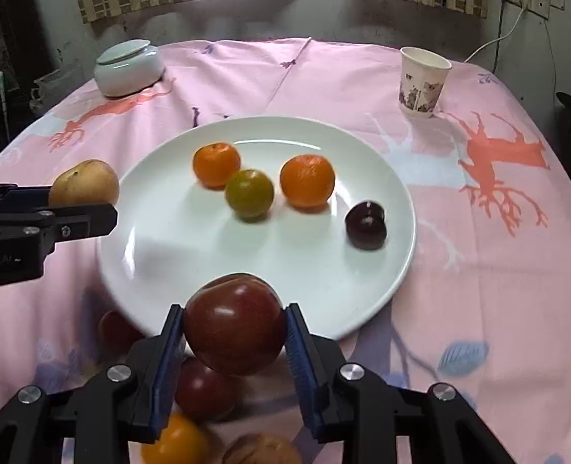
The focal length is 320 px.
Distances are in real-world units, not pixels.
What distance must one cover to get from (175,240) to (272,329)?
16.8 centimetres

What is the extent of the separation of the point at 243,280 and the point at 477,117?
17.16 inches

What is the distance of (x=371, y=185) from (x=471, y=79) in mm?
424

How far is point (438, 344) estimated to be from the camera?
0.19 m

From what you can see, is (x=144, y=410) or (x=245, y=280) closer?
(x=144, y=410)

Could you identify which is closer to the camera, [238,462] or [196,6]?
[238,462]

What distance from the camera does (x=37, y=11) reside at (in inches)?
35.92

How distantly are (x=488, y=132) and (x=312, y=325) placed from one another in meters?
0.36

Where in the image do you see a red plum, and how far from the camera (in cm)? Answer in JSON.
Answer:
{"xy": [235, 331], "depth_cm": 10.2}

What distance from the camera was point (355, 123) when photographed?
1.221 ft

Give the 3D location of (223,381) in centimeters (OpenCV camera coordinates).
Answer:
(-3.1, 8.1, 15.5)

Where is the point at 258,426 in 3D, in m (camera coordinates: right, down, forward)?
(-0.012, 0.116, 0.162)

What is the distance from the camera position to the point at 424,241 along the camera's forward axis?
248mm

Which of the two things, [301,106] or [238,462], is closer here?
[238,462]

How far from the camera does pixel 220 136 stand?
316mm

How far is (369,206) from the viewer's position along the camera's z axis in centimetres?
23.0

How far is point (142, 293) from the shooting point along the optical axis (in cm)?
21.0

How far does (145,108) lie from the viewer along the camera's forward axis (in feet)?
1.40
